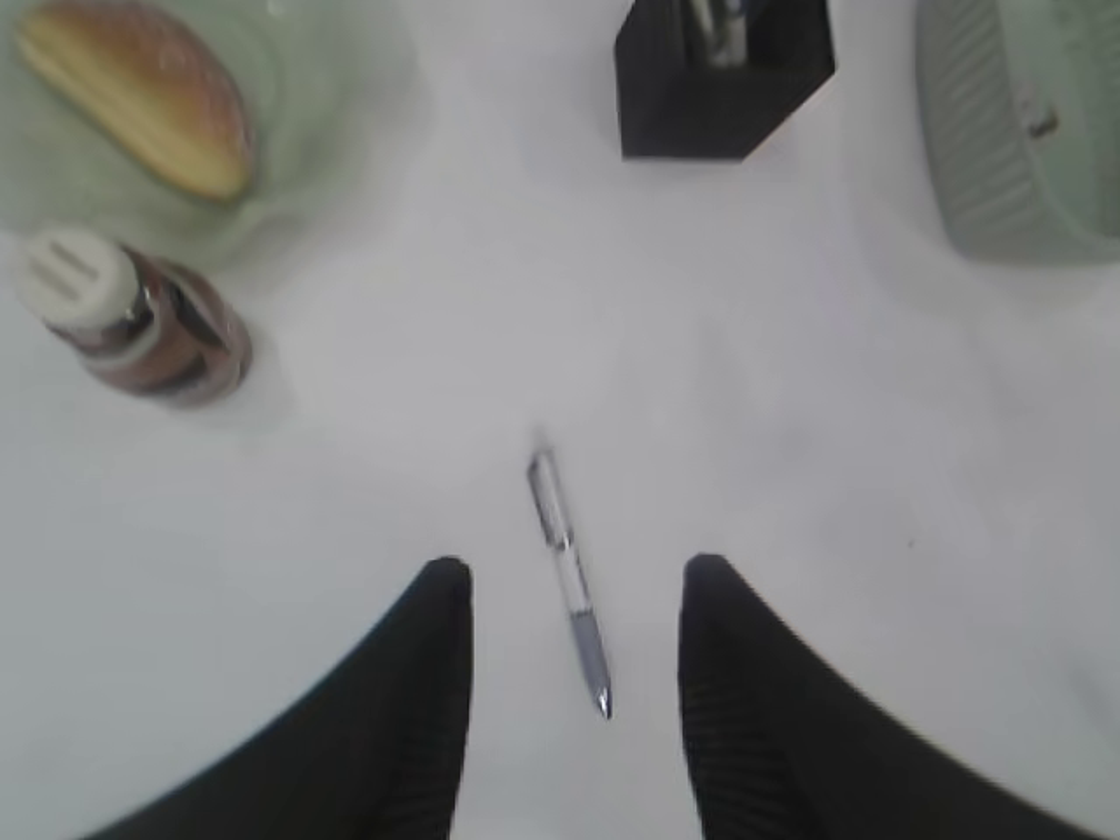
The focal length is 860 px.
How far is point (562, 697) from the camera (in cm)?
42.9
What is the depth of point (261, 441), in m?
0.417
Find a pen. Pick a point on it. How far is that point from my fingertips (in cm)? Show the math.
Where the fingertips would meet: at (577, 618), depth ≈ 12.0 cm
Pen: at (557, 527), depth ≈ 42.9 cm
Ahead = object depth - fingertip depth = 42.9 - 12.0 = 30.9 cm
Right of the fingertips ≈ -0.4 cm
Down from the fingertips ≈ 3.6 cm
Distance = √(ahead² + right² + down²) = √(30.9² + (-0.4)² + 3.6²) = 31.1 cm
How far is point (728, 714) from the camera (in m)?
0.094
